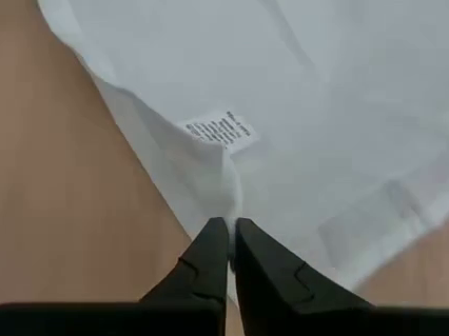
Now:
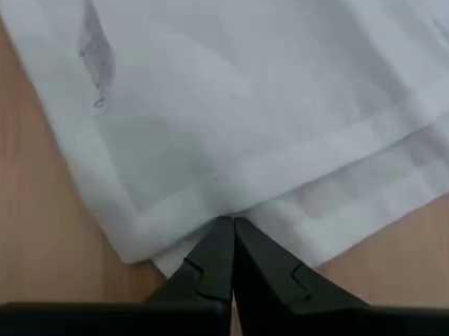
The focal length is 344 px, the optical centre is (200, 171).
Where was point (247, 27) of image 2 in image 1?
out of view
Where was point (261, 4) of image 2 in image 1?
out of view
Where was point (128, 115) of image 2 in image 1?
out of view
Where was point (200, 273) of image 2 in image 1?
on the gripper
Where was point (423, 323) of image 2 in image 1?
on the gripper
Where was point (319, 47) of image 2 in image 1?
out of view
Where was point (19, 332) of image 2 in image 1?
on the gripper
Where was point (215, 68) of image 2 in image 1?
out of view
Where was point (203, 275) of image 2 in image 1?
on the gripper
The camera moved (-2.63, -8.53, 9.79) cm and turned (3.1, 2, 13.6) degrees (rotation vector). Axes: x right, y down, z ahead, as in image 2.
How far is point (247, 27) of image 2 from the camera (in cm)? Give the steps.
In image 1: out of view, so can't triangulate
Depth by eye ≈ 12.1 cm
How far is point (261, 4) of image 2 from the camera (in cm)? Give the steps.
In image 1: out of view, so can't triangulate
Depth by eye ≈ 12.5 cm
